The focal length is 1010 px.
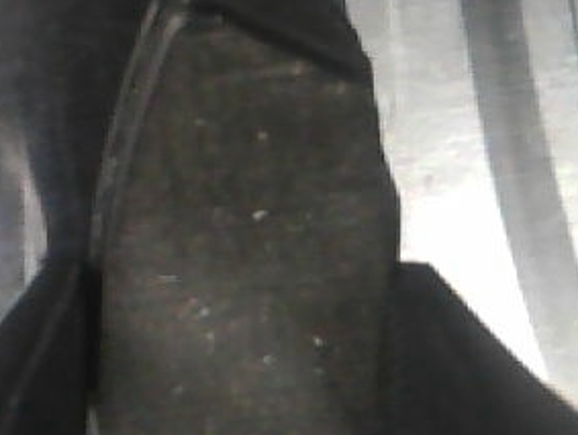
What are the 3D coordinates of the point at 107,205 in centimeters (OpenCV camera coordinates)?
(-1.9, -0.1, 10.6)

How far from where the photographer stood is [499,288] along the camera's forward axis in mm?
138

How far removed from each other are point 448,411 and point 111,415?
0.136 ft

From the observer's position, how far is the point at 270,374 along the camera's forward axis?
11.3cm

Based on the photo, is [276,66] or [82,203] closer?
[276,66]

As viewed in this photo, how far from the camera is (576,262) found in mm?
140

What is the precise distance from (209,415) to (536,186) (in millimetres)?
52

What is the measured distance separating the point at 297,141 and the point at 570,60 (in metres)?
0.044

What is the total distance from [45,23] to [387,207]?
0.147 feet

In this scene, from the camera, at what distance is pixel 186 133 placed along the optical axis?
0.334 ft

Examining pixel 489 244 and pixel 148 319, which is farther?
pixel 489 244

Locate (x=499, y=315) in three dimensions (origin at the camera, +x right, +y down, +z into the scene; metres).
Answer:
(0.028, 0.013, 0.140)

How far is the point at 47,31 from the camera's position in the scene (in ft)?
0.379

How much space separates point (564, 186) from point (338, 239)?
0.137 feet

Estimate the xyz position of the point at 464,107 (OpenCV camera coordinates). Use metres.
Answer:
(0.022, -0.014, 0.128)

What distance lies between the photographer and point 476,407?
0.280 feet

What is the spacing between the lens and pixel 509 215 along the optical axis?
135 millimetres

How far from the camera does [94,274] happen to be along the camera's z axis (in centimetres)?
10.9

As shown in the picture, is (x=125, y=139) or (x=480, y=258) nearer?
(x=125, y=139)

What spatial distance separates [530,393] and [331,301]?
0.028 metres

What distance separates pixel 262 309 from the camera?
0.110m
